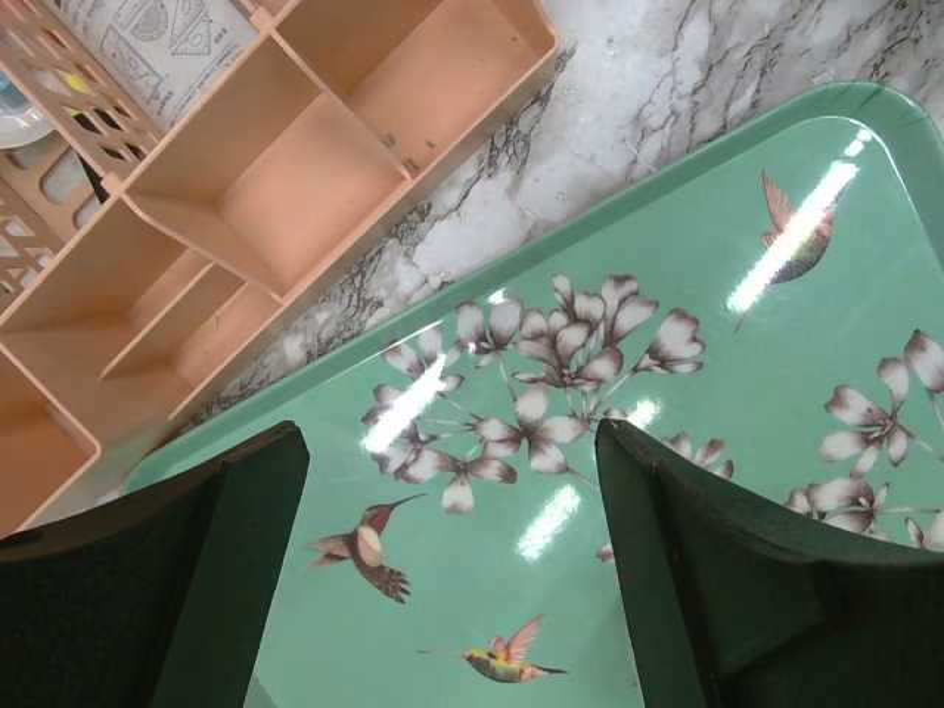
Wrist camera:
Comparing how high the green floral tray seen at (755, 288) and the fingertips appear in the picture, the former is higher.
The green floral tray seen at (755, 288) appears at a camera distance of 11.0 inches.
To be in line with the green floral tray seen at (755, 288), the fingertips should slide 5.6 inches right.
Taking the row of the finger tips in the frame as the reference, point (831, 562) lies below it.
